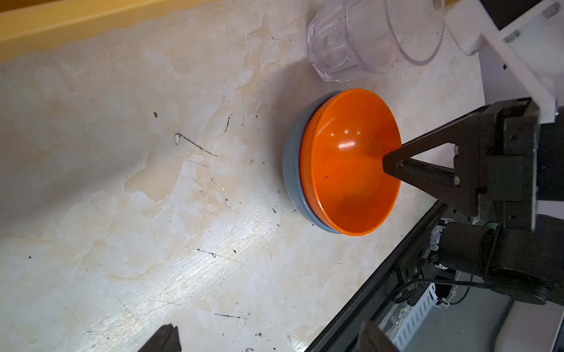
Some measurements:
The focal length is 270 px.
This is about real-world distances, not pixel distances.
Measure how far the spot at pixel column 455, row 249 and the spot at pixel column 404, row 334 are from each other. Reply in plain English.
The 3D distance between the spot at pixel column 455, row 249 and the spot at pixel column 404, row 334 comes to 12.9cm.
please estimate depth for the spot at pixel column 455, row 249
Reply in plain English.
The z-distance from the camera to the spot at pixel column 455, row 249 is 36.6cm.
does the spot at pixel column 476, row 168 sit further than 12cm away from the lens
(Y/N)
Y
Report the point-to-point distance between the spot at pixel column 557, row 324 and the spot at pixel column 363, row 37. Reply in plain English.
The distance separating the spot at pixel column 557, row 324 and the spot at pixel column 363, row 37 is roughly 66.1cm.
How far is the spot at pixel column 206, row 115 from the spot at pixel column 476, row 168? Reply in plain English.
The actual distance between the spot at pixel column 206, row 115 and the spot at pixel column 476, row 168 is close to 19.7cm.
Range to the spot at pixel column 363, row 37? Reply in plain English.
The range from the camera to the spot at pixel column 363, row 37 is 21.8cm.
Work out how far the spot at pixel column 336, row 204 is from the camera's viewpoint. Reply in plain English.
From where the picture was taken, the spot at pixel column 336, row 204 is about 25.1cm away.
